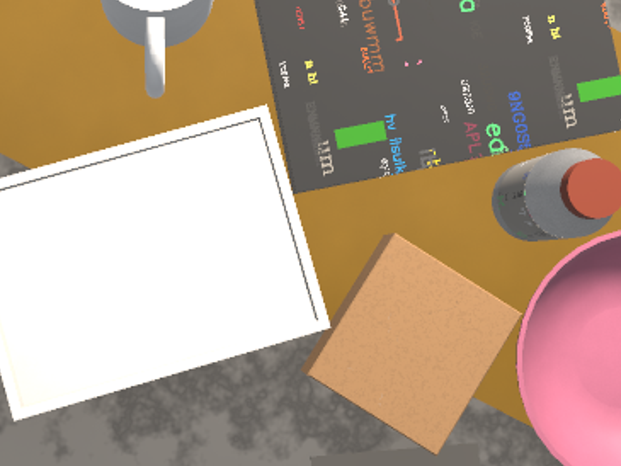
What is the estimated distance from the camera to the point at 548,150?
2.571 ft

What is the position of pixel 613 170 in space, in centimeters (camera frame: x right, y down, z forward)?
(15.1, -3.1, 66.2)

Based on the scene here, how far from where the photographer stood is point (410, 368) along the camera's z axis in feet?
2.40

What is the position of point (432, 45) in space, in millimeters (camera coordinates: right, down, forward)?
(70, -108, 758)

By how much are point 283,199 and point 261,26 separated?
104 mm

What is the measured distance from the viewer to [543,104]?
0.76 metres

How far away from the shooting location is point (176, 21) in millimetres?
690

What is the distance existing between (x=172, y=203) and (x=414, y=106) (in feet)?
0.49

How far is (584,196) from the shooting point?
2.165ft

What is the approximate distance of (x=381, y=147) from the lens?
75.3 centimetres

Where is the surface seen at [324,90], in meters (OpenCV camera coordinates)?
(0.008, -0.081, 0.750)

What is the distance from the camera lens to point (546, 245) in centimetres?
78.2

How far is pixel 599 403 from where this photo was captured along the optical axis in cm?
77.8

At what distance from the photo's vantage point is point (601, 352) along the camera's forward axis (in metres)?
0.78
